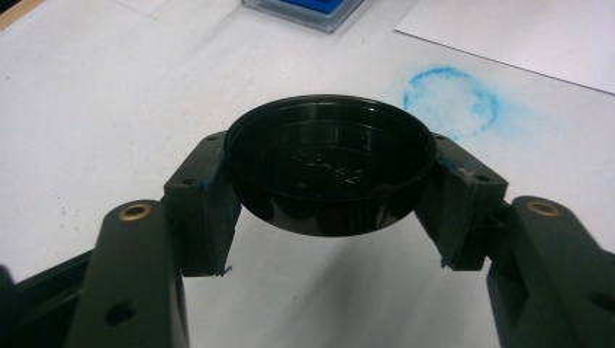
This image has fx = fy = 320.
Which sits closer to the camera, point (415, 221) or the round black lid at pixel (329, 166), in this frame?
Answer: The round black lid at pixel (329, 166).
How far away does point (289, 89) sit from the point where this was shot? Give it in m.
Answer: 0.191 meters.
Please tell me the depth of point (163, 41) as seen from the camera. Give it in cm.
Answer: 24.3 centimeters.
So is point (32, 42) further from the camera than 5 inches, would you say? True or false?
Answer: True.
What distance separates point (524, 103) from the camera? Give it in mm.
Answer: 155 millimeters.
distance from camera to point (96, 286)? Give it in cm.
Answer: 5.1 centimeters.
